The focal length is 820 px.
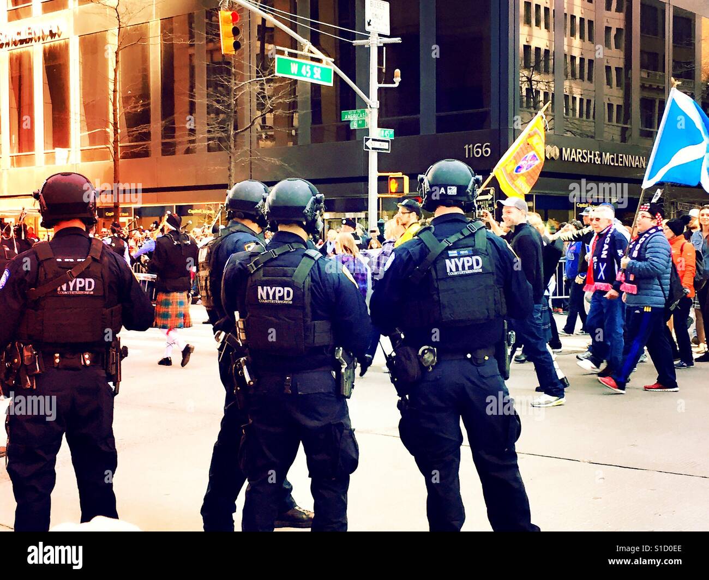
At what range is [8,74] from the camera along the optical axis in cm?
4316

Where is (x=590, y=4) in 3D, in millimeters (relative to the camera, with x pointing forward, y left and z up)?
(28016, -8017, 9722)

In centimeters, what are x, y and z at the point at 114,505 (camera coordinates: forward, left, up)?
(457, 133, -119)

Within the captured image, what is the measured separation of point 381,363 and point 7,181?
3728cm

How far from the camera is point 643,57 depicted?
30.2 metres

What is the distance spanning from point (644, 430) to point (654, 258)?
2.31 m

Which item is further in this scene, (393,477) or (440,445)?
(393,477)

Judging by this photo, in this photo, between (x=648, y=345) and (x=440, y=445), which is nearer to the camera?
(x=440, y=445)

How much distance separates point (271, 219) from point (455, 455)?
5.15ft

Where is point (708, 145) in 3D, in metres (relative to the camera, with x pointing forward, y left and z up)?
(9.43, -4.05, 1.65)

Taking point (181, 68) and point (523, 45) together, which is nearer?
point (523, 45)

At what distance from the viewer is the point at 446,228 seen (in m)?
4.53

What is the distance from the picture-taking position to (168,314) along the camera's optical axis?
1138 centimetres

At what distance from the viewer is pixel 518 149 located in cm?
1473

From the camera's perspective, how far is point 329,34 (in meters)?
29.8

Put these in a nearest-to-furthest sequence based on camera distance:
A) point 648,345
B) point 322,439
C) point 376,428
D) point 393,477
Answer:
1. point 322,439
2. point 393,477
3. point 376,428
4. point 648,345

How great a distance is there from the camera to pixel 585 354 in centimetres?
1105

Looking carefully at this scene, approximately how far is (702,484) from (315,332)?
3.28m

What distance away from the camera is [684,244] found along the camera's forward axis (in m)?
11.0

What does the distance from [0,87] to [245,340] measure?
44776 millimetres

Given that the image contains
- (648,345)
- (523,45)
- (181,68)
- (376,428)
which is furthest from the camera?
(181,68)

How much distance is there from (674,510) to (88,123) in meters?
38.7

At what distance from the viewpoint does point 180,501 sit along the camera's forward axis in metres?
5.51
